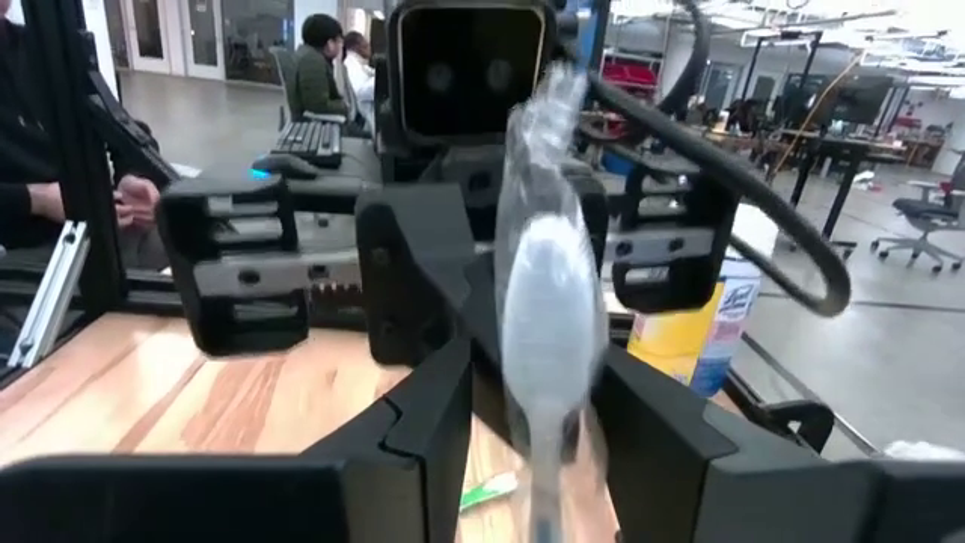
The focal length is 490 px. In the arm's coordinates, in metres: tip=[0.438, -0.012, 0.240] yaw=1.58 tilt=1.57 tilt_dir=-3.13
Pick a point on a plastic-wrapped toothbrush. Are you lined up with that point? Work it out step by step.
Plastic-wrapped toothbrush: at (548, 325)
Going straight down, the gripper lands: below the picture
Error right in the picture: about -0.001 m
Error up in the picture: about -0.019 m, after correcting for the viewing angle (in raw pixels, the point is above the landing spot)
Picture right, in the arm's axes = (cos(yaw), sin(yaw)) = (cos(1.58), sin(1.58)) = (-0.009, 1.000)
Picture up, in the arm's axes = (-sin(yaw), cos(yaw)) = (-1.000, -0.009)
Move = error right * picture right + error up * picture up = -0.001 * (-0.009, 1.000) + (-0.019) * (-1.000, -0.009) = (0.019, -0.001) m
New position = tip + move = (0.438, -0.012) + (0.019, -0.001) = (0.457, -0.013) m
Length of the move = sqrt(0.019^2 + (-0.001)^2) = 0.019 m
Lined up (within 0.02 m)? 0.019 < 0.02, so yes
